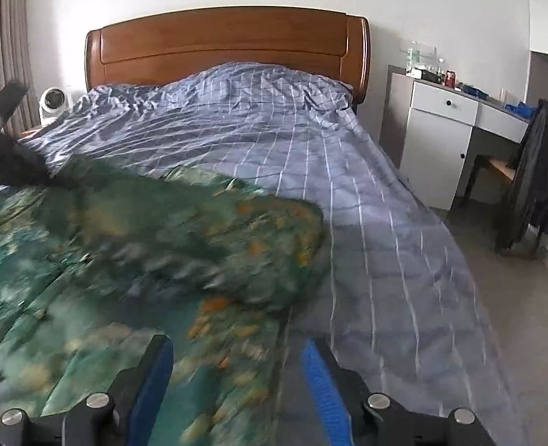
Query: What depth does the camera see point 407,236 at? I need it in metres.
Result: 0.441 m, roughly.
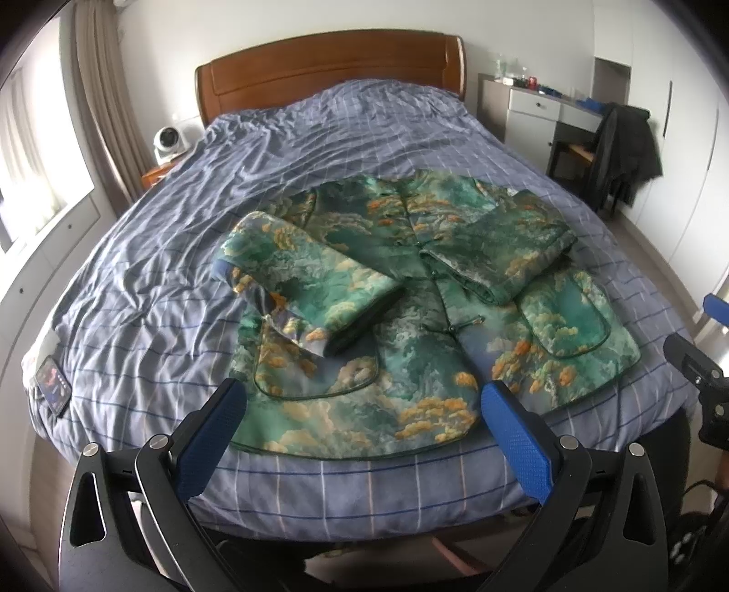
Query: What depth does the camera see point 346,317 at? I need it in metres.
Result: 0.309 m, roughly.
